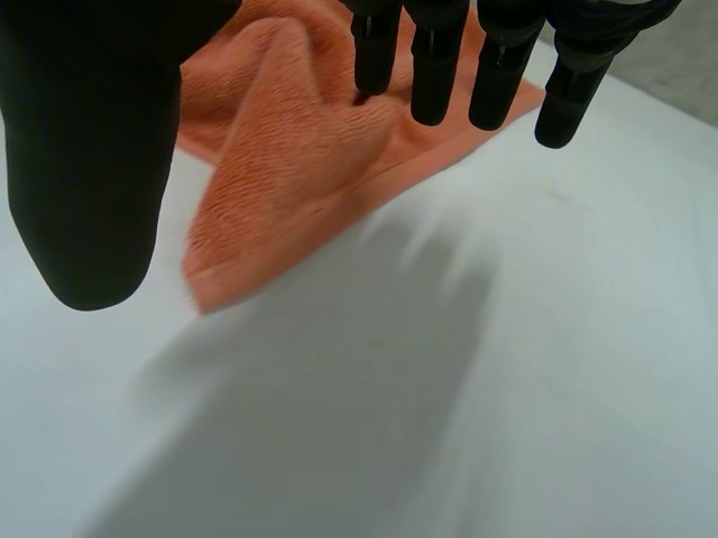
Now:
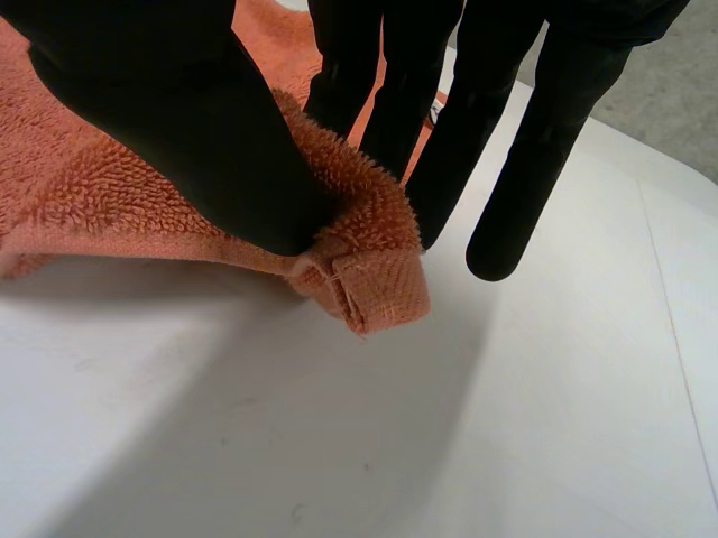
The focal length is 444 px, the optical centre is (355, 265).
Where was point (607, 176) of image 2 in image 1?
[659, 156]
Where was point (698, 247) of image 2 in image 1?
out of view
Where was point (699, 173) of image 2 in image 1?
out of view
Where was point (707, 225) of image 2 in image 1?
out of view
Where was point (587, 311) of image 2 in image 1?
[636, 282]
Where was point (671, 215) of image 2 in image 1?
out of view
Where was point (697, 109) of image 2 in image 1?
out of view
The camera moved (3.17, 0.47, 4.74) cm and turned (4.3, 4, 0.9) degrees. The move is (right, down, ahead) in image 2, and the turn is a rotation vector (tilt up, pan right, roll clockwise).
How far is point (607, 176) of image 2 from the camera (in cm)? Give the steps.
Same point in image 1: (659, 156)
Lens distortion: small
Corrected for the turn = (659, 156) rotated by (-4.3, -4, -0.9) degrees = (610, 190)
Disparity in y = 190 - 176 = 14 px
Pixels from centre = 190 - 265 = -75 px
Depth = (focal length · move down - pixels from centre · move ahead) / disparity = (444 · 0.47 - (-75) · 4.74) / 14 = (208.68 - (-355.5)) / 14 = 564.18 / 14 = 40.3 cm
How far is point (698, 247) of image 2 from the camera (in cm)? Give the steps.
Same point in image 1: out of view, so can't triangulate
Estimated depth ≈ 35.1 cm
